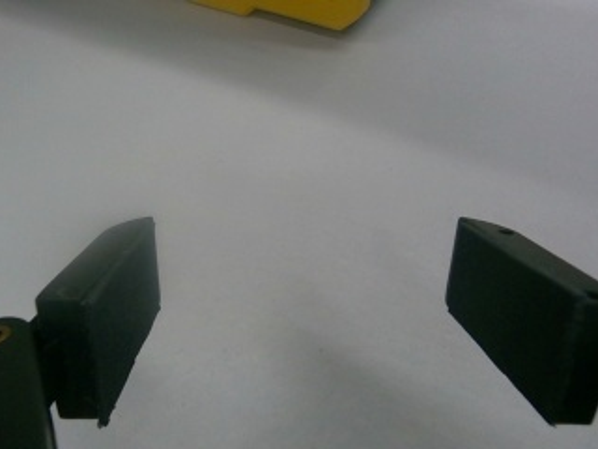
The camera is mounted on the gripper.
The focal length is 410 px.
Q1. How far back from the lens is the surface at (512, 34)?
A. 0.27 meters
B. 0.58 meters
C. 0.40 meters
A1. A

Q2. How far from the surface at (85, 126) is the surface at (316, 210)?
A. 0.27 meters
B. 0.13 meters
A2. B

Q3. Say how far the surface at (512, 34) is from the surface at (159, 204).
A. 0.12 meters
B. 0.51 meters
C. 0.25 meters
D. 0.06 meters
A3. C

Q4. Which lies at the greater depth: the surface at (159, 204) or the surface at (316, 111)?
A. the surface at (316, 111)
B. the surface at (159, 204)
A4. A

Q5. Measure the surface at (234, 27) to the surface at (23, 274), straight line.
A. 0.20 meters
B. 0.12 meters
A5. A

